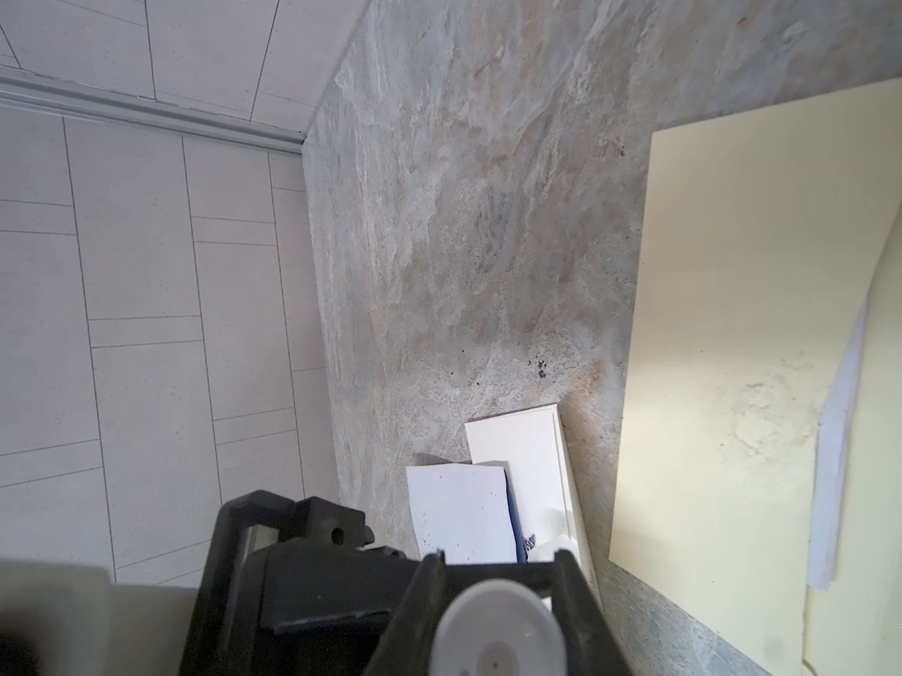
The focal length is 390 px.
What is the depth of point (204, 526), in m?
0.63
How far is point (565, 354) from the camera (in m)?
0.25
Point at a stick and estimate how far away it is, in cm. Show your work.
Pixel: (495, 636)
Edges: (437, 627), (559, 627)
Size in the image = 559 - 437 = 122 px
Actual size ≈ 2.1 cm
Distance = focal length × actual size / size in the image = 390 × 2.1 / 122 = 6.7 cm
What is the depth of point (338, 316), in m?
0.60
